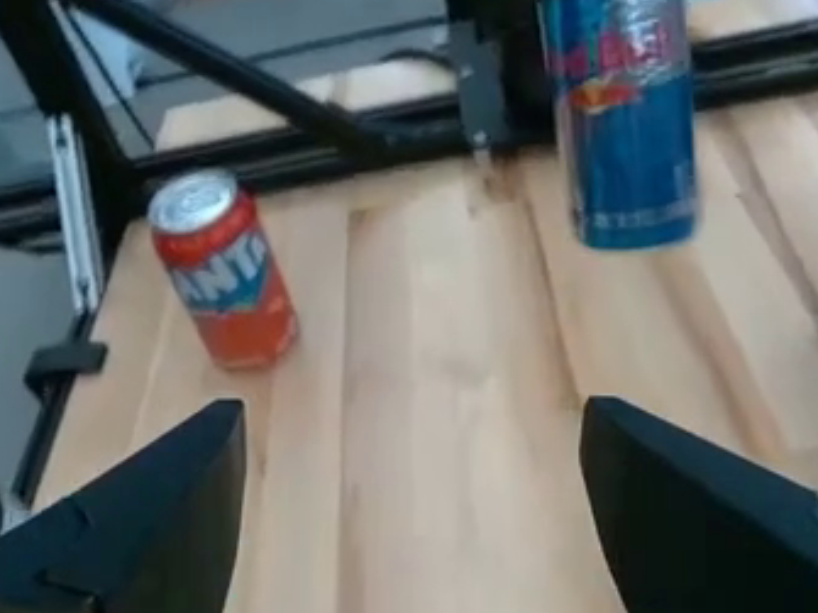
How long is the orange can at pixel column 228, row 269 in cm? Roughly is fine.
13 cm.
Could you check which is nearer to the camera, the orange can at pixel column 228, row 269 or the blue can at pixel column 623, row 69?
The blue can.
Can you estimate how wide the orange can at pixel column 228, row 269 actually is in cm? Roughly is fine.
6 cm.
